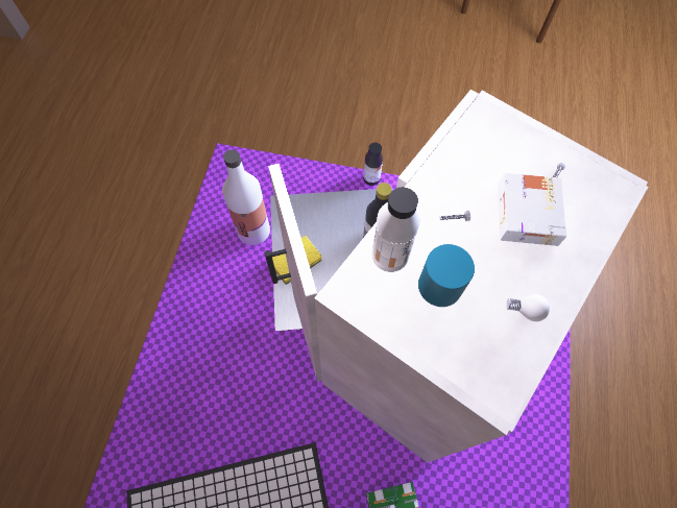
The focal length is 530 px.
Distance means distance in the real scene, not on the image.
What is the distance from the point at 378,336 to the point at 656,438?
1549mm

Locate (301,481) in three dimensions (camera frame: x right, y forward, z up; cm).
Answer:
(-6.8, 101.3, -42.8)

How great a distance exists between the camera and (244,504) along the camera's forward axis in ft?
3.269

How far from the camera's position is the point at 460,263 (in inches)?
22.76

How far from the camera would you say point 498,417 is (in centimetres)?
57.1

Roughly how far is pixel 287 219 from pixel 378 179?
655 millimetres

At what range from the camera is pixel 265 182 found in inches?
51.29

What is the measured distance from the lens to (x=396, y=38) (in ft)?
7.872

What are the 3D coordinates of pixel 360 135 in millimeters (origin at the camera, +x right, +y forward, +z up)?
(90, 2172, 491)

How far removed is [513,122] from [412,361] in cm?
37.4

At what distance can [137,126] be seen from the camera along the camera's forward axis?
7.136 feet

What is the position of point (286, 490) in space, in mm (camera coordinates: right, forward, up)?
(-97, 1006, -442)

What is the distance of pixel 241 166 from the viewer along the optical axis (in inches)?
39.26

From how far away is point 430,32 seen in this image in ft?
7.927

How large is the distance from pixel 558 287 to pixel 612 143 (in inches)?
72.59

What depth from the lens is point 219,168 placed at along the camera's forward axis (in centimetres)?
131.7
